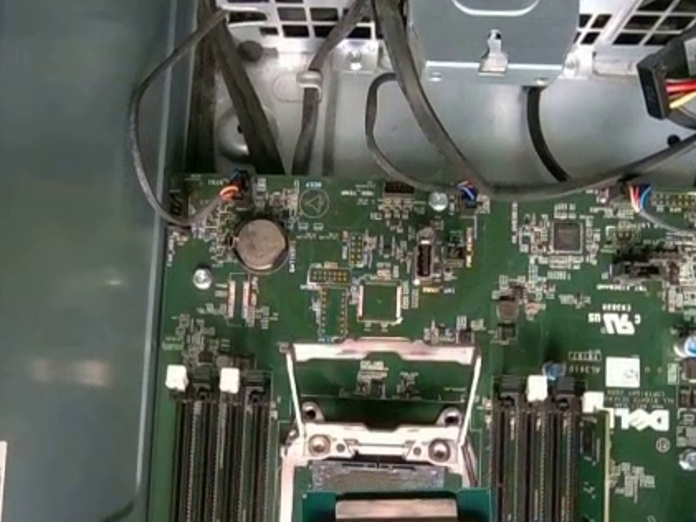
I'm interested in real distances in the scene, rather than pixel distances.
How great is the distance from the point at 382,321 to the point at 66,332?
0.120 m

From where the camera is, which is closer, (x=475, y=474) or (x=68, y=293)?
(x=68, y=293)

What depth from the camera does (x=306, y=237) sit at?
0.269 m

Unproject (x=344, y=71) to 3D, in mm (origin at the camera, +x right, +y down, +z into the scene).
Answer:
(-2, -83, 295)

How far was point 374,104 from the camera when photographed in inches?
9.29

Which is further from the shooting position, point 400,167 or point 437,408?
point 400,167

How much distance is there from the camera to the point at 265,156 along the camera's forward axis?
286 mm

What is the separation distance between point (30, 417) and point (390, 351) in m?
0.135

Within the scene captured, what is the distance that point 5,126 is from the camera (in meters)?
0.159

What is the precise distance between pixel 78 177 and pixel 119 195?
32mm

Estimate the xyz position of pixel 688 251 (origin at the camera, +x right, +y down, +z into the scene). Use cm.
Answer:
(13.6, -0.4, 26.1)

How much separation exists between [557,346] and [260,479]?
0.129m

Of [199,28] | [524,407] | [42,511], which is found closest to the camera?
[42,511]

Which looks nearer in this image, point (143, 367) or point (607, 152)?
point (143, 367)

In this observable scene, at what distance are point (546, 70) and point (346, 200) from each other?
0.102 metres

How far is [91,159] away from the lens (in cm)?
20.8

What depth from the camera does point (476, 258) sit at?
265mm

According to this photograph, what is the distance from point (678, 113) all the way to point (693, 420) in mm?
118

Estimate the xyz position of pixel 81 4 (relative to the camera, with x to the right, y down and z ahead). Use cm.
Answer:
(-7.9, -7.6, 20.0)

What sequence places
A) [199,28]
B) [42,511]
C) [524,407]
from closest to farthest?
[42,511] → [524,407] → [199,28]

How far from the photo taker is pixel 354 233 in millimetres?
268

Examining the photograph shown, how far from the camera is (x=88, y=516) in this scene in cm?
20.5

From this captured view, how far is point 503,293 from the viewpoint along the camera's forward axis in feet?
0.859
